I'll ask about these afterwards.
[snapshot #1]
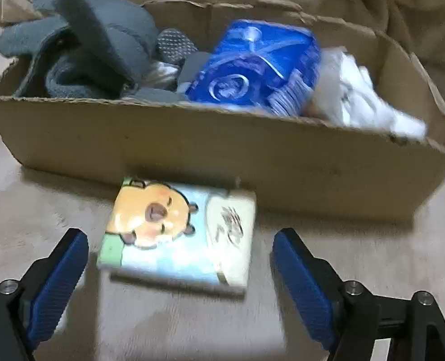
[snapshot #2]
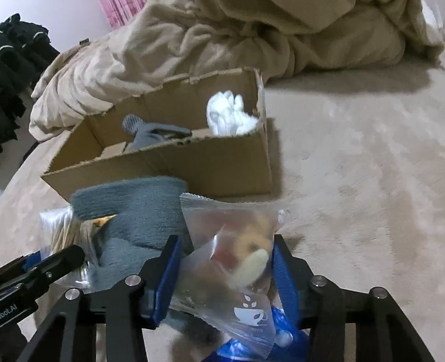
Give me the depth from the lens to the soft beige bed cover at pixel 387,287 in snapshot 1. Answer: The soft beige bed cover at pixel 387,287 in snapshot 1 sits about 122mm away.
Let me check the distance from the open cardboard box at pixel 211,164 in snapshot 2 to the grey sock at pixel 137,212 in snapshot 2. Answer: Close to 65mm.
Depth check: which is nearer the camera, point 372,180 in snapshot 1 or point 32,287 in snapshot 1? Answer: The nearer one is point 32,287 in snapshot 1.
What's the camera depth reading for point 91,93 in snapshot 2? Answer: The depth is 397mm.
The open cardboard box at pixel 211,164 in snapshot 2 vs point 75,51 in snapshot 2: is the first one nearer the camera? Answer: yes
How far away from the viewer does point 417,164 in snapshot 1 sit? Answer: Its depth is about 101mm.
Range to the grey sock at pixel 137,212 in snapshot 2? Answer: Close to 150mm.
